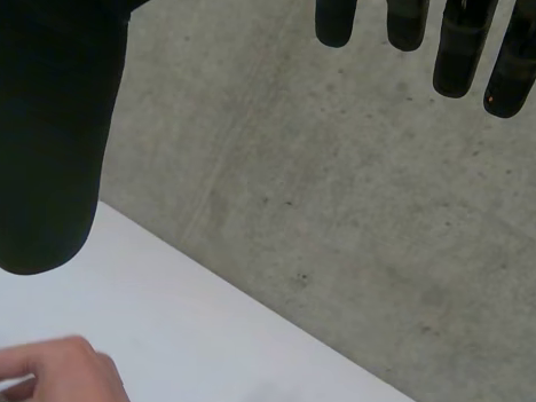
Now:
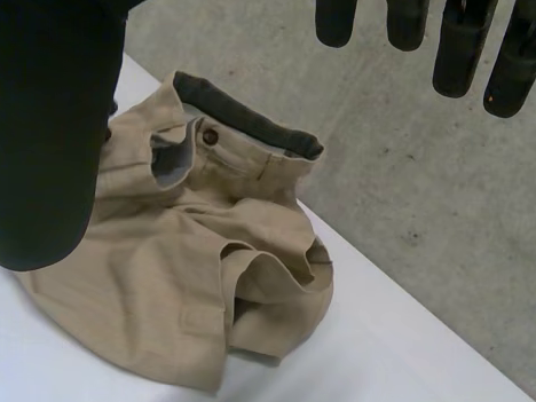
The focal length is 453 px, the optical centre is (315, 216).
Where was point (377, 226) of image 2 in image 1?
[267, 272]
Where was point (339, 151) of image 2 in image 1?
[221, 205]
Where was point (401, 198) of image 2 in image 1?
[286, 243]
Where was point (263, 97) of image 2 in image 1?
[140, 161]
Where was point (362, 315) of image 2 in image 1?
[259, 365]
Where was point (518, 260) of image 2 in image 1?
[397, 286]
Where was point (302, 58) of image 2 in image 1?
[174, 120]
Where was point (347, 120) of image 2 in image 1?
[225, 175]
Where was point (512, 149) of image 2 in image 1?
[376, 187]
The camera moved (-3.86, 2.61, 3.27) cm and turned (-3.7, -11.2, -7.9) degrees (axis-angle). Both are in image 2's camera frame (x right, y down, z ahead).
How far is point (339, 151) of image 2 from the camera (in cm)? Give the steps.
In image 1: (221, 205)
Lens distortion: small
Without the rotation = (221, 205) rotated by (3.7, 11.2, 7.9) degrees = (315, 170)
Shift in x = 315 − 339 = -24 px
Pixels from centre = 315 − 315 = 0 px
Depth = (focal length × move right − pixels from centre × move ahead) ÷ shift = (453 × (-3.86) − 0 × 3.27) ÷ (-24) = (-1748.58 − 0) ÷ (-24) = -1748.58 ÷ (-24) = 72.9 cm
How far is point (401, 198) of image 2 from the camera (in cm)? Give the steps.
In image 1: (286, 243)
Lens distortion: small
Without the rotation = (286, 243) rotated by (3.7, 11.2, 7.9) degrees = (373, 216)
Shift in x = 373 − 401 = -28 px
Pixels from centre = 373 − 315 = 58 px
Depth = (focal length × move right − pixels from centre × move ahead) ÷ shift = (453 × (-3.86) − 58 × 3.27) ÷ (-28) = (-1748.58 − 189.66) ÷ (-28) = -1938.24 ÷ (-28) = 69.2 cm
